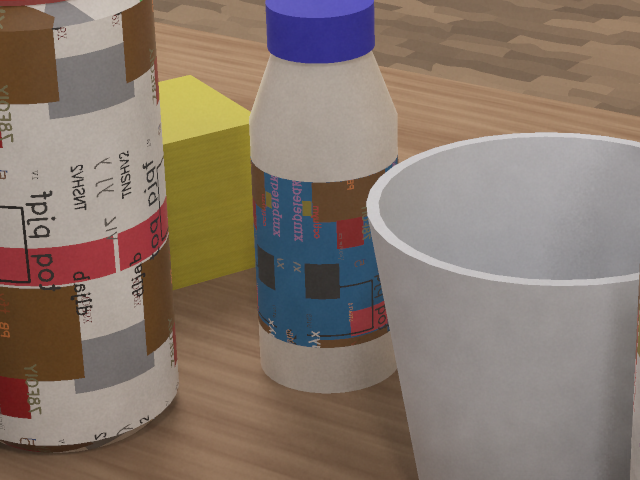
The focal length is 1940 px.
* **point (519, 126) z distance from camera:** 74.6 centimeters
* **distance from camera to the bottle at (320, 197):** 53.7 centimeters
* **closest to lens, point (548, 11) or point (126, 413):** point (126, 413)
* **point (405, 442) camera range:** 53.7 centimeters
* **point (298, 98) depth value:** 53.0 centimeters
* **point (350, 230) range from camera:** 54.2 centimeters
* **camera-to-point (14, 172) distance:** 49.5 centimeters
